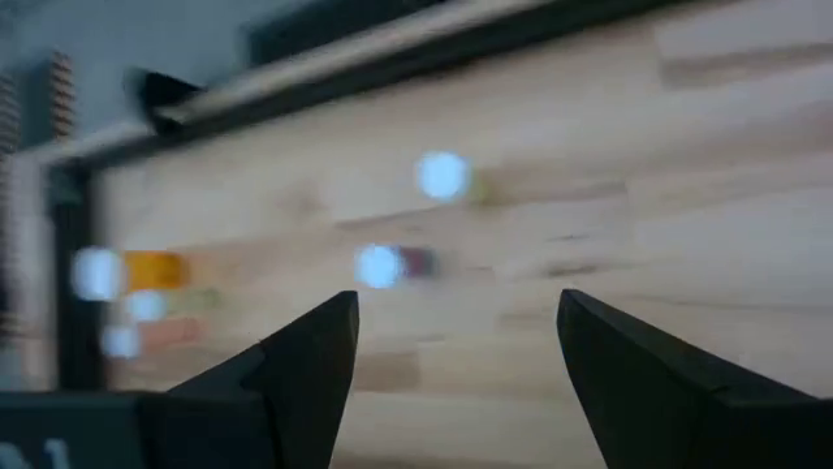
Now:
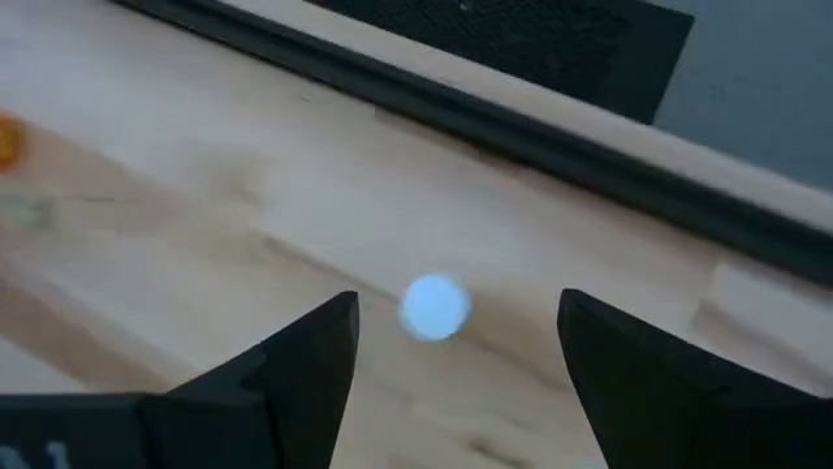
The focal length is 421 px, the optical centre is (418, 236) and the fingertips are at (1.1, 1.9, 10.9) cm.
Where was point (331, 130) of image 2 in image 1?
[344, 128]
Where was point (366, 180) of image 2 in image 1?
[380, 144]
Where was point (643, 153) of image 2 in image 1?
out of view
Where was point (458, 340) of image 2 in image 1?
[493, 207]
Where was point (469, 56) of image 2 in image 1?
[381, 20]
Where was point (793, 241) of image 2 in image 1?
out of view
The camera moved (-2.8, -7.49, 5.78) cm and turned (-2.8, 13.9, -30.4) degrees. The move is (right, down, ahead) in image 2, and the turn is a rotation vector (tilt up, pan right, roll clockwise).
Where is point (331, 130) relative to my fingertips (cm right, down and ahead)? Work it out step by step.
In image 1: (344, 128)
Lens distortion: small
Corrected for the turn = (344, 128) rotated by (2.8, -13.9, 30.4) degrees = (313, 48)
Parallax in y = 48 - 130 = -82 px
Pixels from centre = 48 - 236 = -188 px
Depth = (focal length * move down - pixels from centre * move ahead) / parallax = (421 * (-7.49) - (-188) * 5.78) / (-82) = (-3153.29 - (-1086.64)) / (-82) = -2066.65 / (-82) = 25.2 cm
Right of the camera = (x - centre x) * depth / focal length = (331 - 418) * 25.2 / 421 = -5.2 cm
Down from the camera = (y - centre y) * depth / focal length = (130 - 236) * 25.2 / 421 = -6.3 cm
Offset = (right, down, depth) - fingertips = (-5.2, -6.3, 25.2) - (1.1, 1.9, 10.9) = (-6.3, -8.2, 14.3) cm
If I closed now, would that point be between the fingertips? no
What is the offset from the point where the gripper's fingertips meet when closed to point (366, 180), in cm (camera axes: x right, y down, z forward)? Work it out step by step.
In image 1: (380, 144)
Lens distortion: small
Corrected for the turn = (380, 144) rotated by (2.8, -13.9, 30.4) degrees = (338, 85)
Parallax in y = 85 - 180 = -95 px
Pixels from centre = 85 - 236 = -151 px
Depth = (focal length * move down - pixels from centre * move ahead) / parallax = (421 * (-7.49) - (-151) * 5.78) / (-95) = (-3153.29 - (-872.78)) / (-95) = -2280.51 / (-95) = 24.0 cm
Right of the camera = (x - centre x) * depth / focal length = (366 - 418) * 24.0 / 421 = -3.0 cm
Down from the camera = (y - centre y) * depth / focal length = (180 - 236) * 24.0 / 421 = -3.2 cm
Offset = (right, down, depth) - fingertips = (-3.0, -3.2, 24.0) - (1.1, 1.9, 10.9) = (-4.1, -5.1, 13.1) cm
If I closed now, would that point be between the fingertips? no
